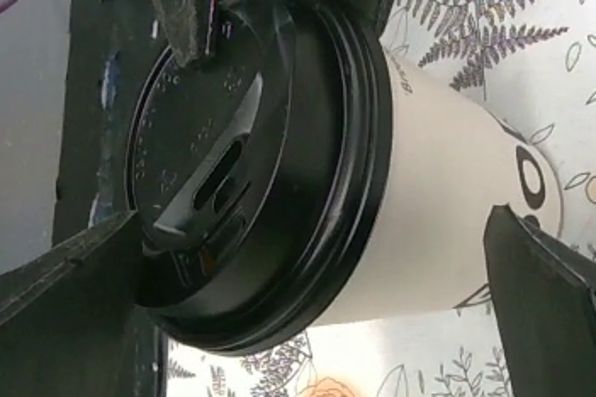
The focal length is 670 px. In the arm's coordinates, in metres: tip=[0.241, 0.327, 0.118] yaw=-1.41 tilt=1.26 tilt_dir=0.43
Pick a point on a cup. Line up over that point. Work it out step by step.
Cup: pixel (440, 204)
Going straight down, the gripper lands at: (315, 227)
Gap right in the picture ≈ 0.019 m
Gap up in the picture ≈ 0.006 m
Picture right, in the arm's axes = (cos(yaw), sin(yaw)) = (cos(-1.41), sin(-1.41)) = (0.160, -0.987)
Picture up, in the arm's axes = (-sin(yaw), cos(yaw)) = (0.987, 0.160)
Move = gap right * picture right + gap up * picture up = 0.019 * (0.160, -0.987) + 0.006 * (0.987, 0.160) = (0.009, -0.018) m
New position = tip + move = (0.241, 0.327) + (0.009, -0.018) = (0.250, 0.309) m
Length of the move = sqrt(0.009^2 + (-0.018)^2) = 0.02012 m
Lined up to begin with (within 0.02 m)? 0.02012 >= 0.02, so no
